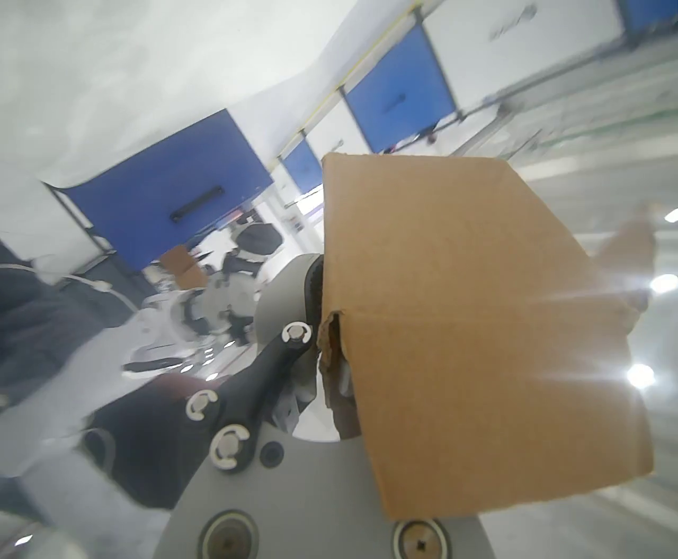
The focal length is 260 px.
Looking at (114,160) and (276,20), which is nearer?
(276,20)

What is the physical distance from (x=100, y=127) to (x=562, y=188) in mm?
5990

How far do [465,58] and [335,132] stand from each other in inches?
86.94

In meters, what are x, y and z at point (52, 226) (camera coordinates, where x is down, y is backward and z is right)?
(-0.439, -1.941, -2.295)

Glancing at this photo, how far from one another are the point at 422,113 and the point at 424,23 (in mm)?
829

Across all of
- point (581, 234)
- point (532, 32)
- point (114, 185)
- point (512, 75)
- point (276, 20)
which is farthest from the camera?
point (581, 234)

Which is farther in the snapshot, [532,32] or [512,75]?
[512,75]

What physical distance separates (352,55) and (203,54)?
3287 millimetres

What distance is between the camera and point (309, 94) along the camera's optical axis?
3.153 metres

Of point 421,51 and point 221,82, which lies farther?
point 421,51

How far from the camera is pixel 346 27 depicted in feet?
6.646

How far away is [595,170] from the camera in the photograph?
376.9 centimetres

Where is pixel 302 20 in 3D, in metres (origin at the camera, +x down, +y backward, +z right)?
(-0.437, -0.402, -0.045)

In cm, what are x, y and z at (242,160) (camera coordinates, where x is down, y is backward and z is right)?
(-30.1, -63.1, -21.9)

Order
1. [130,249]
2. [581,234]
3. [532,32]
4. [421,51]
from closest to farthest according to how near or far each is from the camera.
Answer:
[130,249]
[532,32]
[421,51]
[581,234]

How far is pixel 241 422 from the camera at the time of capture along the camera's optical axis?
6.3 cm

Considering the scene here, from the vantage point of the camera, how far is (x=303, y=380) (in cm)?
8.6

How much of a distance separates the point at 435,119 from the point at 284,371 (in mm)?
3548

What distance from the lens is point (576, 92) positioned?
11.792 ft

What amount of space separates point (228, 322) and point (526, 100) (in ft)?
20.135

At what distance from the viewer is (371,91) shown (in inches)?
126.23

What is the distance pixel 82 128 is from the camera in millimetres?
315

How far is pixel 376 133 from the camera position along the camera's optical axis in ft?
11.567
